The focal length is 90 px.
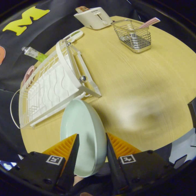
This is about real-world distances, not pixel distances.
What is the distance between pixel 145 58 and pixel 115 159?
25.5 cm

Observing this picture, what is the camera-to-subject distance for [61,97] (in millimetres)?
280

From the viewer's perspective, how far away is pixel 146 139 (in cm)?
14.7

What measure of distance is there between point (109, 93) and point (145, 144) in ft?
0.536

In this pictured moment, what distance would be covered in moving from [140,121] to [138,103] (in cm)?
4.4

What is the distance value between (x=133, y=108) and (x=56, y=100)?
24.7 cm

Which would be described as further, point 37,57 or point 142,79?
point 37,57

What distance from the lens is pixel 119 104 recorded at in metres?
0.194

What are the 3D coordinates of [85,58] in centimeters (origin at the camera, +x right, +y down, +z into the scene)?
(-4.1, -15.9, 27.8)

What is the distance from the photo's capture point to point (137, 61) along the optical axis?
196 mm

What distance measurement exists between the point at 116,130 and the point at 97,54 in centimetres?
26.9

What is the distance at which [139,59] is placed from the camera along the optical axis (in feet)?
0.641

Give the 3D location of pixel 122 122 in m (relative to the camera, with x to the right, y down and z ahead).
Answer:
(0.056, 0.061, 0.181)

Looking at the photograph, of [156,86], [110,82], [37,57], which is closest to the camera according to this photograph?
[156,86]

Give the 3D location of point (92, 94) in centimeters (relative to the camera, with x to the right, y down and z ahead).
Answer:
(-1.2, -0.9, 18.8)

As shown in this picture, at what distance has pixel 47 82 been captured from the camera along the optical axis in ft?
1.133

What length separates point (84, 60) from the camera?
0.907ft

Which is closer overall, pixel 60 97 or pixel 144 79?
pixel 144 79

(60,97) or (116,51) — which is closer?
(116,51)

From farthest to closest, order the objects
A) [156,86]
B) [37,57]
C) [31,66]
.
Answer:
1. [31,66]
2. [37,57]
3. [156,86]

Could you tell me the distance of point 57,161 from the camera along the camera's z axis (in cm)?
5.3

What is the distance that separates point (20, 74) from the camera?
605 millimetres

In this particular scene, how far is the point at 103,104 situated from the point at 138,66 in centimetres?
14.6
